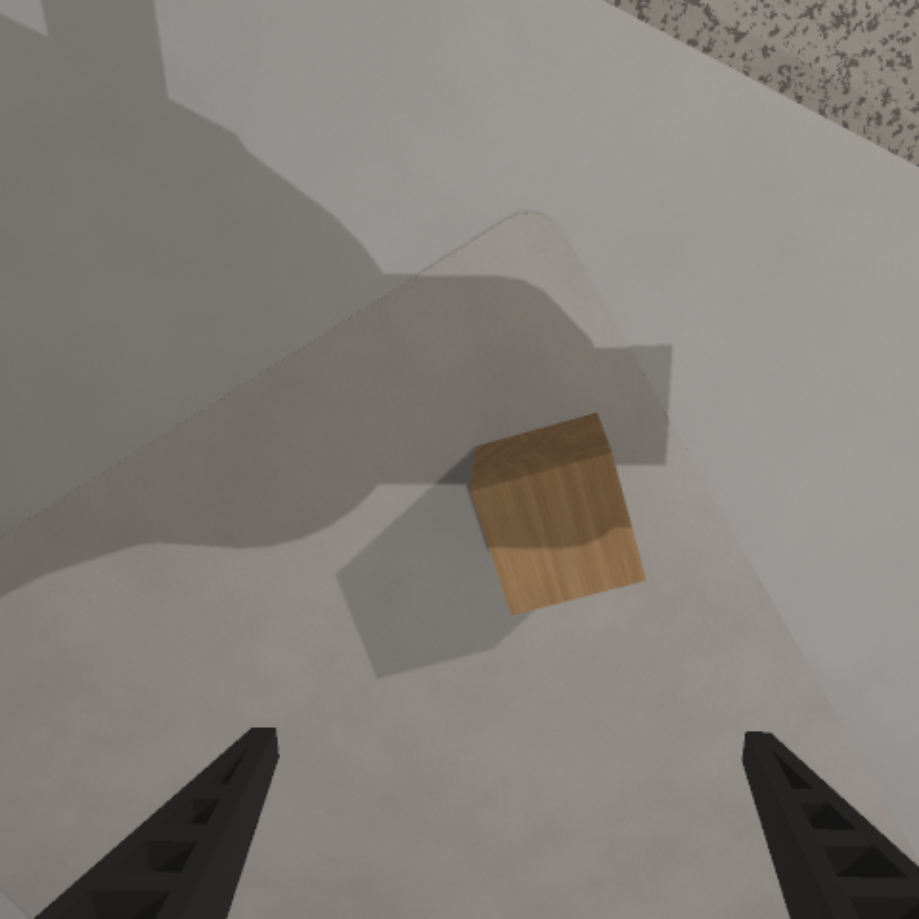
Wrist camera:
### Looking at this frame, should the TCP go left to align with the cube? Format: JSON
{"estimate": false}

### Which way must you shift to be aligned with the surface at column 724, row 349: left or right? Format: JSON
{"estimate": "right"}

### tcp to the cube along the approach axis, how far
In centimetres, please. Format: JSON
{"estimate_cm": 8.8}

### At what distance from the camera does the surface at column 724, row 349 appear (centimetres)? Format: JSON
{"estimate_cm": 25.6}

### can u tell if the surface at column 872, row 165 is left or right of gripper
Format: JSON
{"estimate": "right"}

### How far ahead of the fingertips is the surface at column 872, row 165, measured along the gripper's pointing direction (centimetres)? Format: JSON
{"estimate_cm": 13.3}

